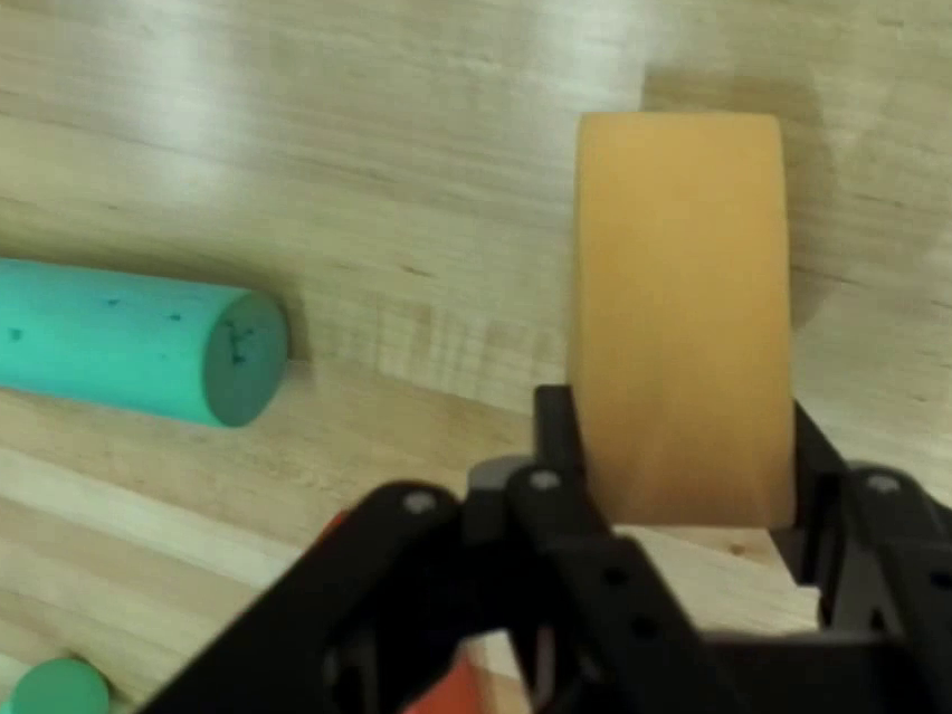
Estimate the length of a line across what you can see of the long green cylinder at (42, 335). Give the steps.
Physical size ~ 3.7 cm
Endpoints: (34, 393), (52, 264)
Size in pixels = sqrt((52 - 34)**2 + (393 - 264)**2) = 130 px
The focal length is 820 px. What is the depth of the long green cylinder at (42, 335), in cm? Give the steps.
Depth = focal length * physical size / size in pixels = 820 * 3.7 / 130 = 23.3 cm
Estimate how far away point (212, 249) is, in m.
0.233
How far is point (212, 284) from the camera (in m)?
0.221
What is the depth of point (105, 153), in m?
0.232
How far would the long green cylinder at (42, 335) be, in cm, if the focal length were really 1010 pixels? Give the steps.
Depth = focal length * physical size / size in pixels = 1010 * 3.7 / 130 = 28.7 cm
